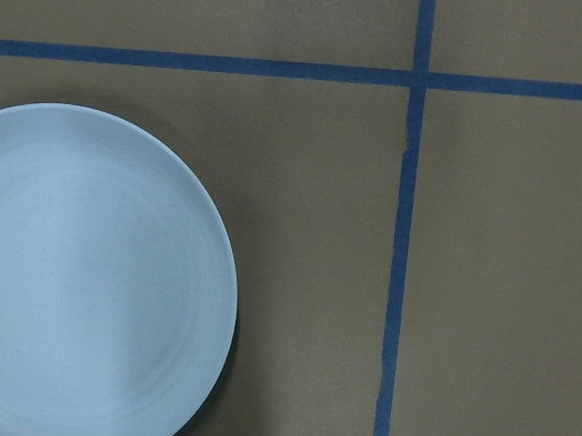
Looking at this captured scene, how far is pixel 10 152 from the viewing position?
0.315 metres

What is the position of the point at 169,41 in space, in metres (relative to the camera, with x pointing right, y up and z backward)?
(-0.077, 0.112, -0.328)

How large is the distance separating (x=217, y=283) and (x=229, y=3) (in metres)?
0.176

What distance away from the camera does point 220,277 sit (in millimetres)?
311

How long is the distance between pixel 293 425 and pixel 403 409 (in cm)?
7.2

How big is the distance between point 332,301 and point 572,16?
232mm

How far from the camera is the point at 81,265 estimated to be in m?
0.326

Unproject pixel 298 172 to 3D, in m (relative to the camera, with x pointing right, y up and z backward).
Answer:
(0.005, 0.029, -0.329)

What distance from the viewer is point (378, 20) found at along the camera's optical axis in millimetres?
326

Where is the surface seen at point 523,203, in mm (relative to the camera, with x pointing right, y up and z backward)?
(147, 9, -328)

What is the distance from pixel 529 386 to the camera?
1.082 feet

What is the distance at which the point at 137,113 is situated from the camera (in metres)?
0.330

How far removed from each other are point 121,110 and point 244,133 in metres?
0.081

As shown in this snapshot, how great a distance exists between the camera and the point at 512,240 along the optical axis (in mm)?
328

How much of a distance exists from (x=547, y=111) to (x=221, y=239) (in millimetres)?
217

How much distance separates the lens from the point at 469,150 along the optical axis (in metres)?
0.327

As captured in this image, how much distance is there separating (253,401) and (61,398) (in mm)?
124

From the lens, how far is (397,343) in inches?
12.99
